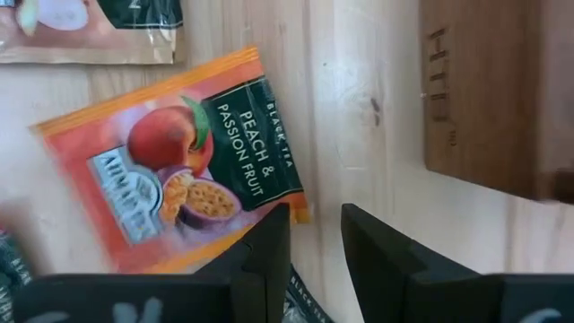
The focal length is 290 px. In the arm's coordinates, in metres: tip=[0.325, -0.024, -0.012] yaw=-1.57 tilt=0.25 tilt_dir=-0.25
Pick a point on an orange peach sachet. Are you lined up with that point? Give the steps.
Orange peach sachet: at (179, 170)
Spot straight below the gripper: (315, 210)
Offset right in the image ≈ -0.049 m
Offset up in the image ≈ 0.016 m
Image right, in the arm's axes = (cos(yaw), sin(yaw)) = (cos(-1.57), sin(-1.57)) = (0.001, -1.000)
Image up, in the arm's axes = (-sin(yaw), cos(yaw)) = (1.000, 0.001)
Move = offset right × image right + offset up × image up = -0.049 × (0.001, -1.000) + 0.016 × (1.000, 0.001) = (0.016, 0.049) m
Target = tip + move = (0.325, -0.024) + (0.016, 0.049) = (0.341, 0.025) m
Length of the move = √(0.016² + 0.049²) = 0.052 m
Lined up (within 0.02 m)? 0.052 ≥ 0.02, so no
